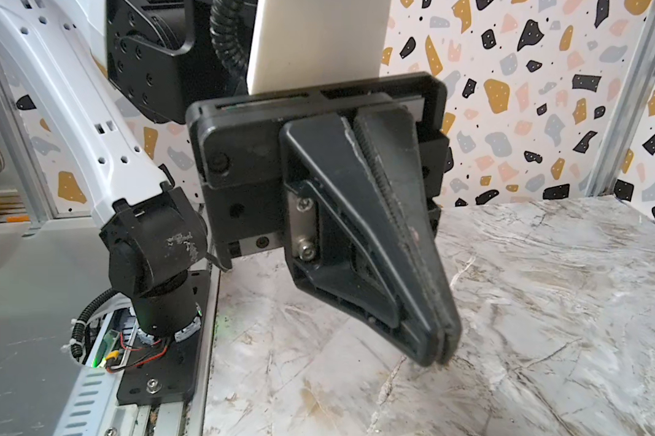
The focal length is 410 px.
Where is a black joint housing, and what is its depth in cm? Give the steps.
Location: (162, 244)
Edge pixels: (143, 201), (167, 287)
Size in the image = √((167 - 143)² + (287 - 201)²) = 89 px
Actual size ≈ 7.8 cm
Depth = focal length × actual size / size in the image = 410 × 7.8 / 89 = 35.9 cm
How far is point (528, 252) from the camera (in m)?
0.611
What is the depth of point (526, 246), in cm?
62.7
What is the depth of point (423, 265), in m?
0.116
